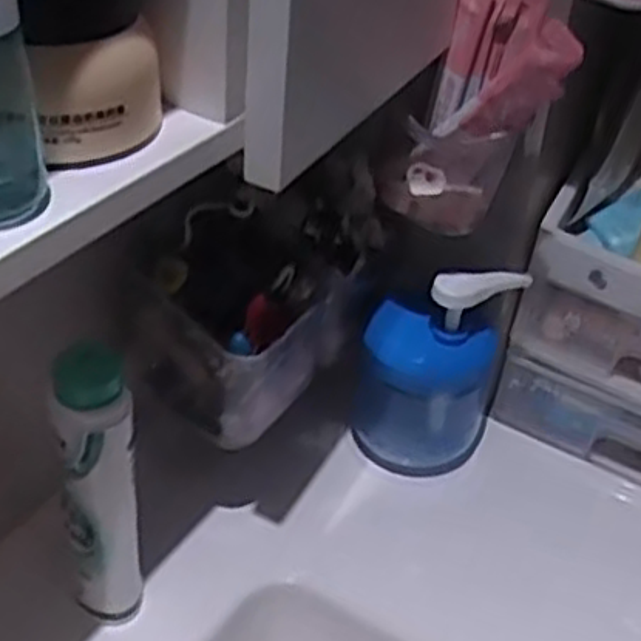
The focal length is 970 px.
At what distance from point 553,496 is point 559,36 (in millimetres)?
333

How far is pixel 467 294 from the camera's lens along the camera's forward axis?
59.8 cm

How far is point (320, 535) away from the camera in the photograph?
63.3 cm

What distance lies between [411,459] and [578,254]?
17.7 cm

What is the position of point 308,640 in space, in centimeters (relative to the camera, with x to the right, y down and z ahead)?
(-0.7, 19.0, 59.1)

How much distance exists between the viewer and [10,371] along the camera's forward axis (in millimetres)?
595

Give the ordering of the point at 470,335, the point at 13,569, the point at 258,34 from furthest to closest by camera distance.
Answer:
the point at 470,335
the point at 13,569
the point at 258,34

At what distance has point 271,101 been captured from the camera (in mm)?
397

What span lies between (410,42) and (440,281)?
148 mm

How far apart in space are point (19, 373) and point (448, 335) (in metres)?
0.267

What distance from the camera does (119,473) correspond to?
0.503 metres

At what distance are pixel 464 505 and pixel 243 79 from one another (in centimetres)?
38.0

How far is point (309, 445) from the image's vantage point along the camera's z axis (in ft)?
2.271

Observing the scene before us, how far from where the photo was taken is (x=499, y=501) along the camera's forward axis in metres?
0.676

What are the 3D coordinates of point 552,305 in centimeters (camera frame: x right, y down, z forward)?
(15.8, -1.0, 65.4)

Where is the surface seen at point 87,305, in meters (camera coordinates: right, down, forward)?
(-0.136, -0.009, 0.573)

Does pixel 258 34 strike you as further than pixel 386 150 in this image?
No

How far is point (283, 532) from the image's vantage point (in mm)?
626

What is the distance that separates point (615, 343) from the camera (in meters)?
0.649

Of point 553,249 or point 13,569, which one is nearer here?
point 13,569

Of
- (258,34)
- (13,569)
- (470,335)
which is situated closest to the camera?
(258,34)

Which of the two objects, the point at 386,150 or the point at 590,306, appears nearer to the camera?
the point at 386,150

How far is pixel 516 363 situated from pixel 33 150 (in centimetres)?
42.1
